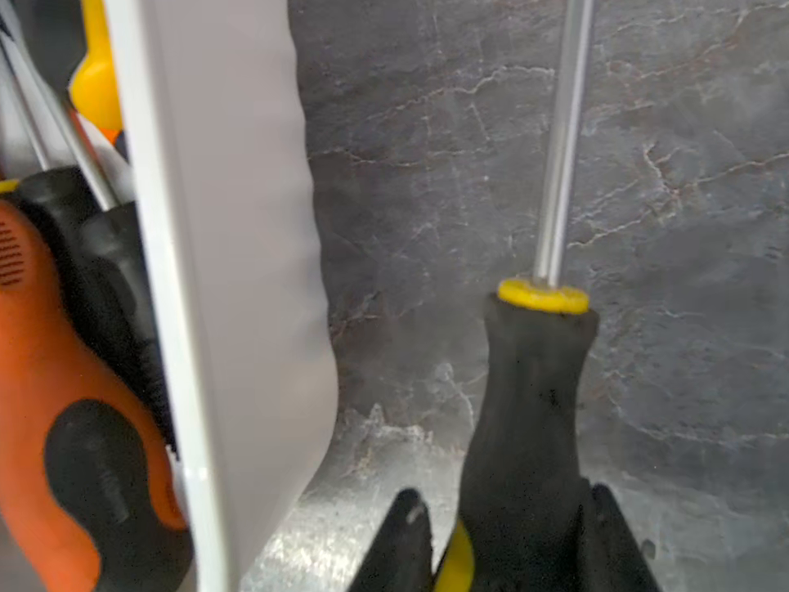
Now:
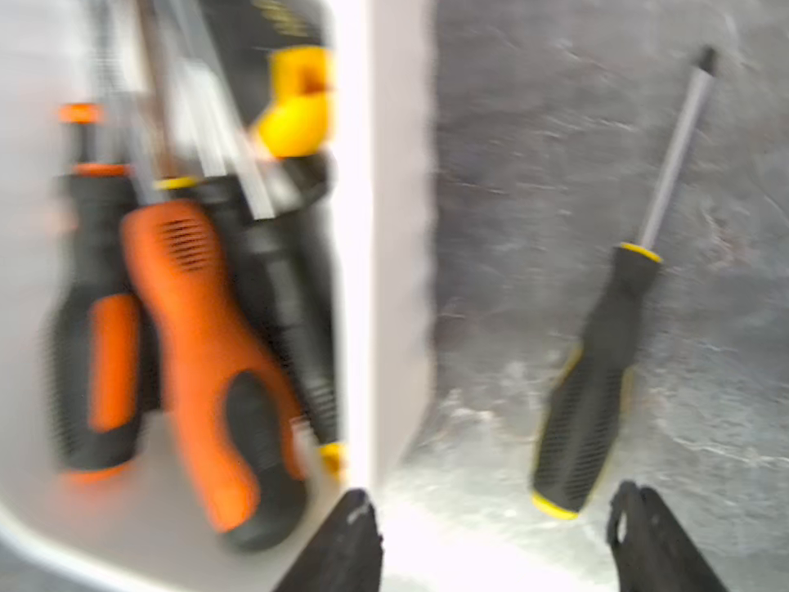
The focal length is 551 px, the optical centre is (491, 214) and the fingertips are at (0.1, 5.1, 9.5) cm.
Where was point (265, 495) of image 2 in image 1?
[113, 556]
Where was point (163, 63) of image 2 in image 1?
out of view
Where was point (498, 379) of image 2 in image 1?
[425, 386]
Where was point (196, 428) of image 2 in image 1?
[19, 483]
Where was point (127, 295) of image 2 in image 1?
out of view
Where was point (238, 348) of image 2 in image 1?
[73, 374]
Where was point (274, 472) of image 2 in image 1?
[133, 524]
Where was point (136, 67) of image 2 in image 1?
out of view
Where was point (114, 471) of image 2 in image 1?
out of view
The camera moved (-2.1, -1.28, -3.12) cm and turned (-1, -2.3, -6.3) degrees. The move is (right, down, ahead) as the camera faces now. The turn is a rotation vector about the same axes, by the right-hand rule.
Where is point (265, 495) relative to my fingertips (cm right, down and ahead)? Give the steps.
Same point in image 1: (113, 556)
Lens distortion: small
Without the rotation = (113, 556) rotated by (1, 2.3, 6.3) degrees = (115, 493)
Disparity in x = 115 - 265 = -150 px
Pixels from centre = 115 - 491 = -376 px
Depth = (focal length * move right - pixels from centre * move ahead) / disparity = (551 * (-2.1) - (-376) * (-3.12)) / (-150) = (-1157.1 - 1173.12) / (-150) = -2330.22 / (-150) = 15.5 cm
Right of the camera: about -6.4 cm
Down from the camera: about 7.4 cm
Offset = (right, down, depth) - fingertips = (-6.4, 7.4, 15.5) - (0.1, 5.1, 9.5) = (-6.5, 2.3, 6.0) cm
Between the fingers? no
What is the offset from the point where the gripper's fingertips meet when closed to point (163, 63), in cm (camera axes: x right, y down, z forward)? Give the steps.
Same point in image 1: out of view, so can't triangulate
Estimated depth: about 19.2 cm
Right of the camera: about -11.5 cm
Down from the camera: about -4.9 cm
Offset = (right, down, depth) - fingertips = (-11.5, -4.9, 19.2) - (0.1, 5.1, 9.5) = (-11.6, -10.0, 9.7) cm
Between the fingers? no
